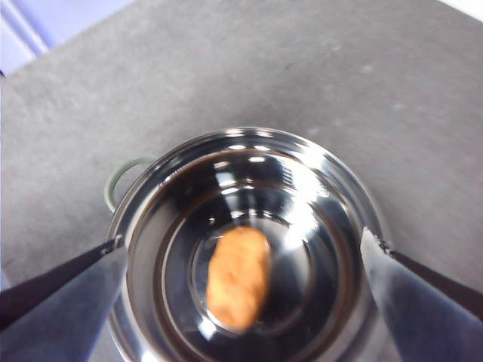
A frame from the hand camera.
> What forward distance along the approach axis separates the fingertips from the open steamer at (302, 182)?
19.2 cm
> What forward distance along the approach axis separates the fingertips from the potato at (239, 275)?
13.4 cm
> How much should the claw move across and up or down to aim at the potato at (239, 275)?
Left: 0.7 cm; down: 11.5 cm
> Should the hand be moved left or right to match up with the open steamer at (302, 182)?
Right
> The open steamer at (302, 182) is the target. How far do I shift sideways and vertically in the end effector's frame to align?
Right: 5.4 cm; down: 4.9 cm
